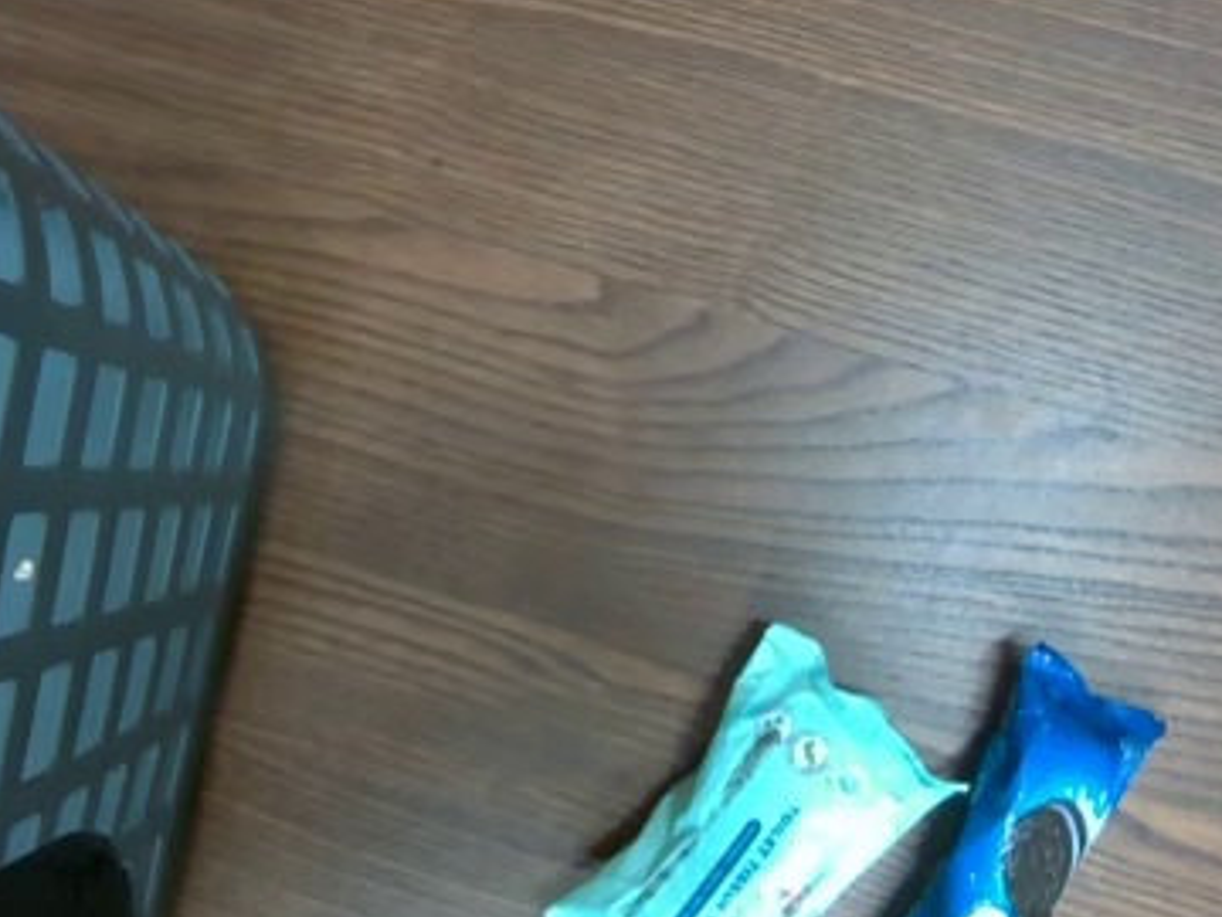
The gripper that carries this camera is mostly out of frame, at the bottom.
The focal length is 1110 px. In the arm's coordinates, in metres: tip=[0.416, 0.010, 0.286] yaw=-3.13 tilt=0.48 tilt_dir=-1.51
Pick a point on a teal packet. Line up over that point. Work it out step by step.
Teal packet: pixel (809, 789)
Spot straight below the gripper: (713, 623)
Error right in the image ~ 0.031 m
Error up in the image ~ -0.050 m
Image right, in the arm's axes = (cos(yaw), sin(yaw)) = (cos(-3.13), sin(-3.13)) = (-1.000, -0.012)
Image up, in the arm's axes = (-sin(yaw), cos(yaw)) = (0.012, -1.000)
Move = error right * image right + error up * image up = 0.031 * (-1.000, -0.012) + (-0.050) * (0.012, -1.000) = (-0.032, 0.050) m
Goal = tip + move = (0.416, 0.010) + (-0.032, 0.050) = (0.384, 0.060) m
Length of the move = sqrt((-0.032)**2 + 0.050**2) = 0.059 m
Already lined up (within 0.02 m)? 0.059 >= 0.02, so no
